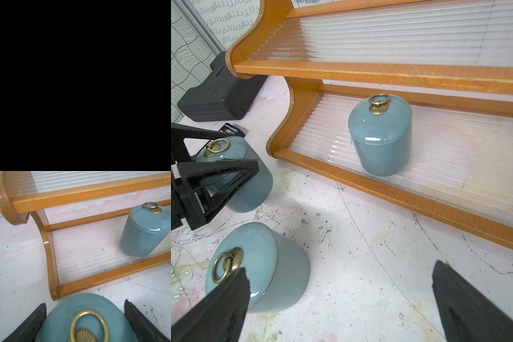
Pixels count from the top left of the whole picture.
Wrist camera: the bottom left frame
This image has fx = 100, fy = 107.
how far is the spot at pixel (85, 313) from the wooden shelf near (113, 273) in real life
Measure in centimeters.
That's roughly 13.7 centimeters.

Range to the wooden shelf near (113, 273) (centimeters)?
19.3 centimeters or so.

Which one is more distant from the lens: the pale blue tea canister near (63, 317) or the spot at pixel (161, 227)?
My answer is the spot at pixel (161, 227).

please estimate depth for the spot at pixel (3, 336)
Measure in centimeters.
About 16.3 centimeters.

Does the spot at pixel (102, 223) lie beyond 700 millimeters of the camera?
No.

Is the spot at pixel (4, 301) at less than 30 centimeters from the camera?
Yes.

